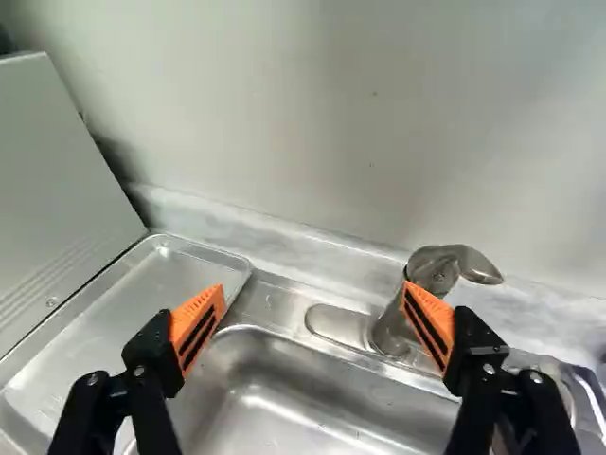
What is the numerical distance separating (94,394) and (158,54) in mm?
369

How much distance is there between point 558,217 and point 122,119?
25.05 inches

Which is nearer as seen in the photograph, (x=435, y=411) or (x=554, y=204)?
(x=554, y=204)

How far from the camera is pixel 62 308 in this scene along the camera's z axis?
336 millimetres

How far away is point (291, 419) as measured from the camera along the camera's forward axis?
435mm

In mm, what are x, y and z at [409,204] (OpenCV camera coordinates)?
(134, -46, 312)

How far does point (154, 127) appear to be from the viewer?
1.180 ft

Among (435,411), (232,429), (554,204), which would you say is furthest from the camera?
(232,429)

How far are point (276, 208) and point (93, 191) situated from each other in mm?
280

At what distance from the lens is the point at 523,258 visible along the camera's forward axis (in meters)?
0.309

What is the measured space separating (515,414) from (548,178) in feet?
0.850

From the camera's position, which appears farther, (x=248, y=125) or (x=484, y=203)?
(x=248, y=125)

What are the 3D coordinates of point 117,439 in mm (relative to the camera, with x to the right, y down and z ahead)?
(-219, 227, 247)

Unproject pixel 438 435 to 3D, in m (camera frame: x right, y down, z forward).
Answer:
(0.202, 0.314, 0.356)

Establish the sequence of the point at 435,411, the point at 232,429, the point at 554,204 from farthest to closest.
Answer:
the point at 232,429, the point at 435,411, the point at 554,204

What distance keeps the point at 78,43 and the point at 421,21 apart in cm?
45.1

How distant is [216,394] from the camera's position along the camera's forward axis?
0.392 m

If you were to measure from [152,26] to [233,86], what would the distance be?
114mm

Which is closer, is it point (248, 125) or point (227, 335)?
point (248, 125)

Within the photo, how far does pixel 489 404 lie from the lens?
89 millimetres

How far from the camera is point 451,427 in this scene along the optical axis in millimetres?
333

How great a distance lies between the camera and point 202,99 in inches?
11.99

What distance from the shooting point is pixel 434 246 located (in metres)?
0.217
